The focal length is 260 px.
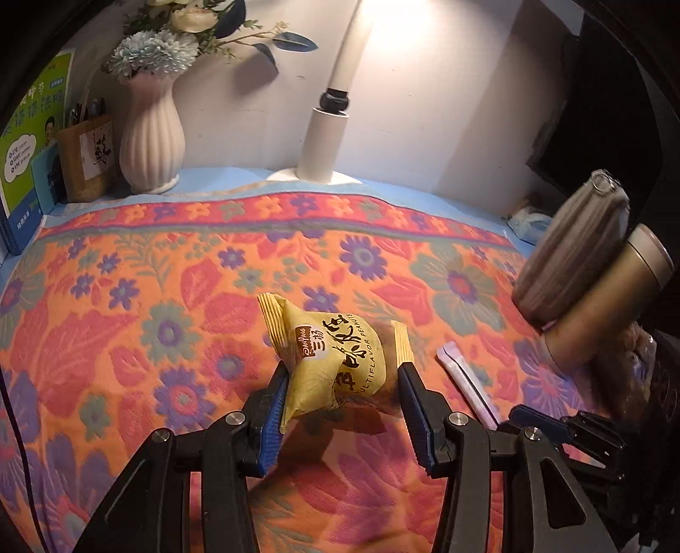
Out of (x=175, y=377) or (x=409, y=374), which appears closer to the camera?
(x=409, y=374)

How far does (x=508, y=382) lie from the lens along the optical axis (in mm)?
196

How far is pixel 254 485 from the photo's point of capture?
0.349 ft

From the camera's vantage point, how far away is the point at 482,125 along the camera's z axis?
35.7cm

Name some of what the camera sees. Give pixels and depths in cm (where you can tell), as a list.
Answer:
- wooden pen holder (87, 158)
- yellow peanut packet (336, 362): 10.0 cm
- white ribbed vase (151, 136): 19.5 cm
- floral cloth (170, 298): 16.4 cm

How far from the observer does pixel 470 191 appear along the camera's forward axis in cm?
47.8

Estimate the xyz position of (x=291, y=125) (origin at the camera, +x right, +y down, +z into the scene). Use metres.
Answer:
(-0.074, -0.259, 0.320)

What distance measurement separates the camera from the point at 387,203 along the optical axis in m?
0.298

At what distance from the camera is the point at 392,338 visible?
125 millimetres

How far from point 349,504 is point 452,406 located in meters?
0.102

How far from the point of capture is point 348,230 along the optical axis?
0.260 m

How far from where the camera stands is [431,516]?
11.2 centimetres

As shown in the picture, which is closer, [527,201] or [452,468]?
[452,468]

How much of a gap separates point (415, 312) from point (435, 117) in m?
0.356

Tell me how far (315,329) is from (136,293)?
155mm

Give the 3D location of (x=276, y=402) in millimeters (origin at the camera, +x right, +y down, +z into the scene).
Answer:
(-24, 37, 88)

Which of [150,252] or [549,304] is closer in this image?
[150,252]

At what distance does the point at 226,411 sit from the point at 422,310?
0.177 m
